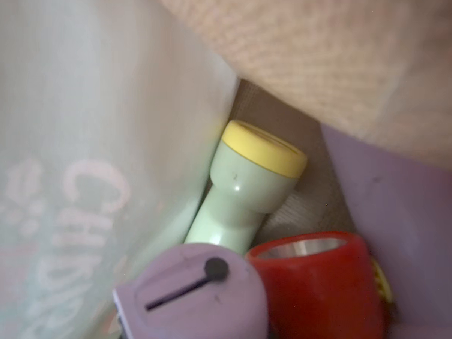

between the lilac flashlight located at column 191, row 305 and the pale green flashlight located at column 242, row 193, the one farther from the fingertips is the pale green flashlight.
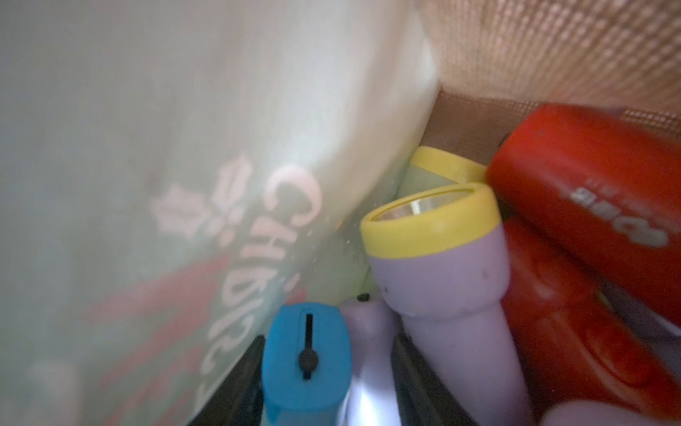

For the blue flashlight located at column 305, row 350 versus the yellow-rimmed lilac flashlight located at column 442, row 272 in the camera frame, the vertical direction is down.
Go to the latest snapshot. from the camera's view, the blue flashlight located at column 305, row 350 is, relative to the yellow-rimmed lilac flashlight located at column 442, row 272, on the left.
